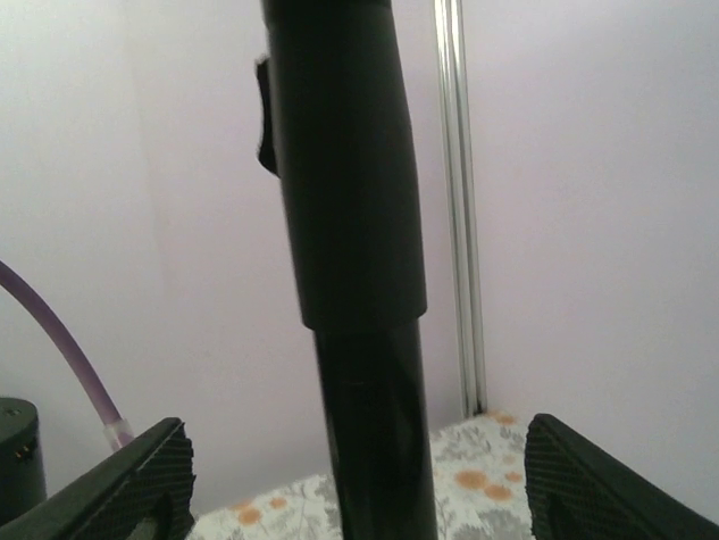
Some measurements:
(1) Depth to the spot at x=490, y=106, please.
Solution: around 697 mm
(2) Could you estimate how far the spot at x=19, y=501 is from the camera?
Solution: around 207 mm
(3) Quick one: depth of the spot at x=568, y=241?
Solution: around 614 mm
